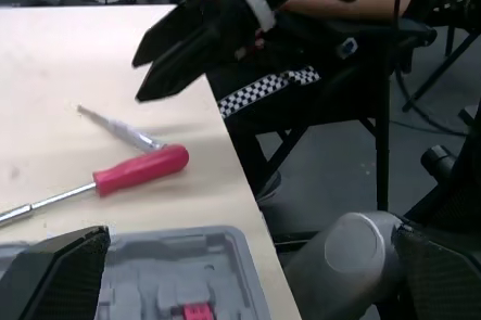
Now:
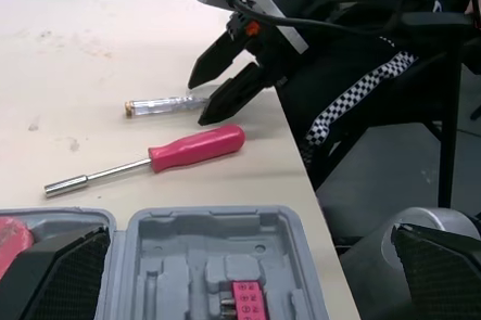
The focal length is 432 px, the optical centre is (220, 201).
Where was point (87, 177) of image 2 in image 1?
[31, 206]
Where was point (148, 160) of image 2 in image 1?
[92, 184]
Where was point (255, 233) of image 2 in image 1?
[203, 254]
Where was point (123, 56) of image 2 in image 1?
[60, 74]
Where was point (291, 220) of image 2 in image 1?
[237, 240]
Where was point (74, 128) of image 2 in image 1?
[13, 154]
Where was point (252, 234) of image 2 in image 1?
[200, 255]
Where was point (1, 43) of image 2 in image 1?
out of view
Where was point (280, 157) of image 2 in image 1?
[223, 174]
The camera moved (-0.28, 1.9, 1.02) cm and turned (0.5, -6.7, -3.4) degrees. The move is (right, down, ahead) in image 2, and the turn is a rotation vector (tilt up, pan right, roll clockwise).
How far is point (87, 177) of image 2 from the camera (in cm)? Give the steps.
Same point in image 1: (31, 206)
Lens distortion: small
Corrected for the turn = (31, 206) rotated by (-0.5, 6.7, 3.4) degrees = (88, 200)
Disparity in y = 200 - 177 = 23 px
Pixels from centre = 200 - 201 = -1 px
Depth = (focal length * move down - pixels from centre * move ahead) / disparity = (432 * 1.9 - (-1) * 1.02) / 23 = (820.8 - (-1.02)) / 23 = 821.82 / 23 = 35.7 cm
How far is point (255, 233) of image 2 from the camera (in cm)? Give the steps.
Same point in image 1: (203, 254)
Lens distortion: small
Corrected for the turn = (203, 254) rotated by (-0.5, 6.7, 3.4) degrees = (250, 258)
Disparity in y = 258 - 233 = 25 px
Pixels from centre = 258 - 201 = 57 px
Depth = (focal length * move down - pixels from centre * move ahead) / disparity = (432 * 1.9 - 57 * 1.02) / 25 = (820.8 - 58.14) / 25 = 762.66 / 25 = 30.5 cm
